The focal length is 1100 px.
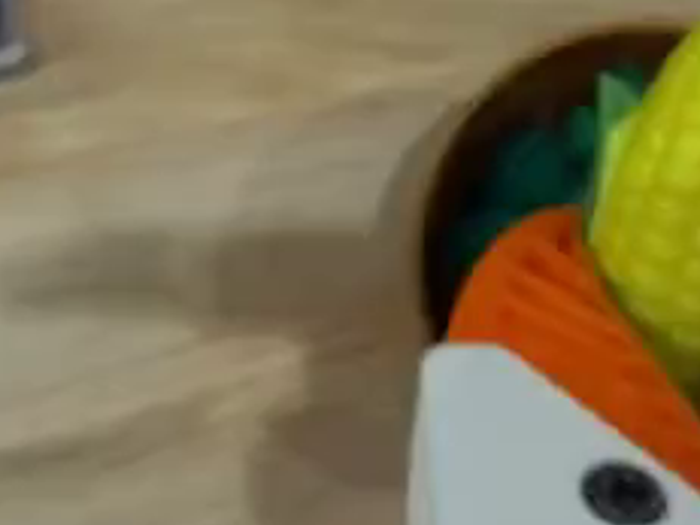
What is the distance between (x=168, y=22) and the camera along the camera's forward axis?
0.418 meters

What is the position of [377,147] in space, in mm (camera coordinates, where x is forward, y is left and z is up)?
(412, -11, 43)

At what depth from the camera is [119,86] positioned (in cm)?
41.1

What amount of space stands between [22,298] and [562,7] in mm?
231

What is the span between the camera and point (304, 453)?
1.258 ft

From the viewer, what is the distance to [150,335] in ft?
1.275

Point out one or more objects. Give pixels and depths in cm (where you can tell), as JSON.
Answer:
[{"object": "bucket", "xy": [474, 192], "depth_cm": 34.3}, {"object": "corn cob", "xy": [695, 192]}]

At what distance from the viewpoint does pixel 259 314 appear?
1.292 ft

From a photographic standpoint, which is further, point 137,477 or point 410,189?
point 410,189

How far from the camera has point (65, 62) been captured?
1.349ft

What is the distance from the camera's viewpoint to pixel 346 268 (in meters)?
0.400

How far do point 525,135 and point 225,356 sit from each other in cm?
13.1

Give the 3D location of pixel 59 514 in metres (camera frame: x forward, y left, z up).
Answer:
(0.371, 0.096, -0.083)

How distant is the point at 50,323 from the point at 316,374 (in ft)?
0.309

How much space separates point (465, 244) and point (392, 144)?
0.086m

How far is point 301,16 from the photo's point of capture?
0.423 meters
